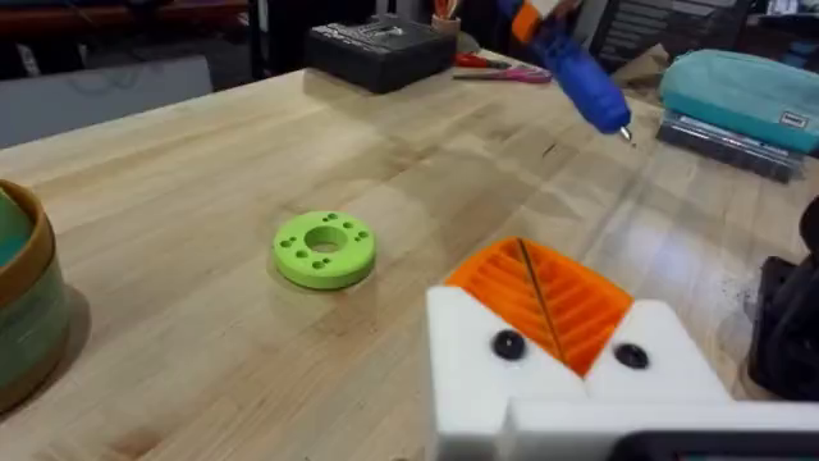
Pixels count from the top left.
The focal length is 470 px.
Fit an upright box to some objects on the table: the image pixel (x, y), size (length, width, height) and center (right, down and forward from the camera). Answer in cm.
green round disc: [318, 250], [8.4, 8.2, 2.1], [-7.5, 2.0, 40.9] cm

